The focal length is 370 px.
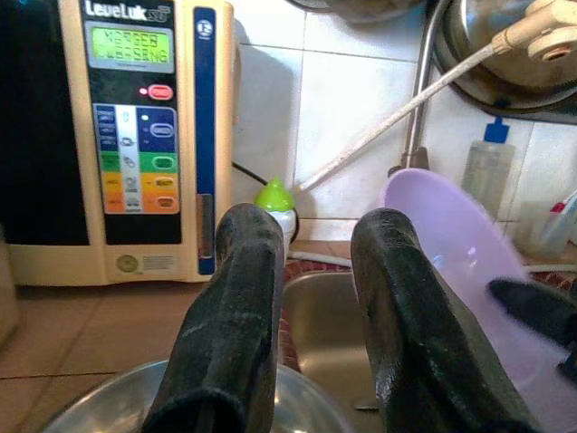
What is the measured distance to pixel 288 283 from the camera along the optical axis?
1.509 ft

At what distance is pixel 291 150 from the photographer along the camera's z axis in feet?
1.745

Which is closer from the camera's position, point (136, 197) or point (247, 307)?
point (247, 307)

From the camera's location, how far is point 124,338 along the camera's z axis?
0.326 metres

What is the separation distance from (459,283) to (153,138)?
0.958ft

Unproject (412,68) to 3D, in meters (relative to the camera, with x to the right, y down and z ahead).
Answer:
(0.179, -0.214, 0.523)

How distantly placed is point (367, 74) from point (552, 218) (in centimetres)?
36.4

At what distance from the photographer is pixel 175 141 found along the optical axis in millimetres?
337

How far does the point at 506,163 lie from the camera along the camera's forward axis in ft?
1.762

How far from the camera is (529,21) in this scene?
34.1 centimetres

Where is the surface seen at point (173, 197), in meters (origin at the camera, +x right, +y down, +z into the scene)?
(-0.112, -0.018, 0.352)

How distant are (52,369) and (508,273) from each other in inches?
14.39

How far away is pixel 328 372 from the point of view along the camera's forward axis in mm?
491

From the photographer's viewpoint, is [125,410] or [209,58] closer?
[125,410]

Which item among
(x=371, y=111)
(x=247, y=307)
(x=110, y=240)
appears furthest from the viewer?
(x=371, y=111)

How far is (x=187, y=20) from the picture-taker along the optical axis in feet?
1.010

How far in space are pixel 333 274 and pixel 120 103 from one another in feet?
1.073

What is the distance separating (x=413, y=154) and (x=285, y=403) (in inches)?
14.86

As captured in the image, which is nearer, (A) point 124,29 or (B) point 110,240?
(A) point 124,29

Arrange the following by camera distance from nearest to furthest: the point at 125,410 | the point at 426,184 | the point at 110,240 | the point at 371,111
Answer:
the point at 125,410, the point at 426,184, the point at 110,240, the point at 371,111

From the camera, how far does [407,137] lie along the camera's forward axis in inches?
21.21

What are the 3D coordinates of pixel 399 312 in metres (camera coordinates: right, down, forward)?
(0.020, 0.017, 0.065)

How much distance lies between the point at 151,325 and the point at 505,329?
0.300 metres
